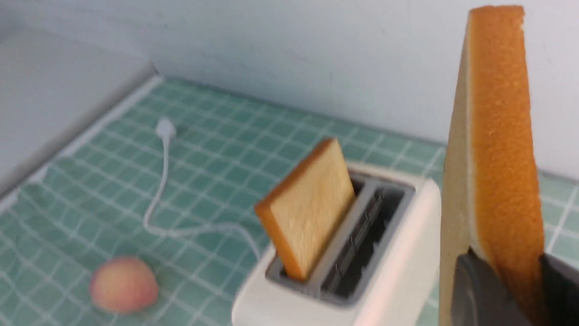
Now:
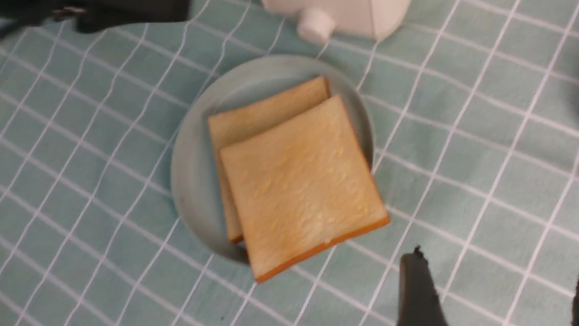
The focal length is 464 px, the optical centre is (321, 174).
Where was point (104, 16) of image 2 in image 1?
moved
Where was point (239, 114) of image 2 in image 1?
out of view
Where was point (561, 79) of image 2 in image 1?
out of view
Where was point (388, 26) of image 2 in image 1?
out of view
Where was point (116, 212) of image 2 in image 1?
out of view
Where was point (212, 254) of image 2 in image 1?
out of view
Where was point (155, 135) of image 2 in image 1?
out of view
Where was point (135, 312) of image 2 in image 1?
out of view
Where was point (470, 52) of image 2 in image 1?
out of view
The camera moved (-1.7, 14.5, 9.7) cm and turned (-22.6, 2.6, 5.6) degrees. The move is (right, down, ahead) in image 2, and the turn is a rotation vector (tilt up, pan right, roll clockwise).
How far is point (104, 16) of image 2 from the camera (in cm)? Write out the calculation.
In image 1: it moved, so can't triangulate
Estimated depth ≈ 29.1 cm
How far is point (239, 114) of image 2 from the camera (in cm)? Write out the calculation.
In image 1: out of view, so can't triangulate
Estimated depth ≈ 43.6 cm
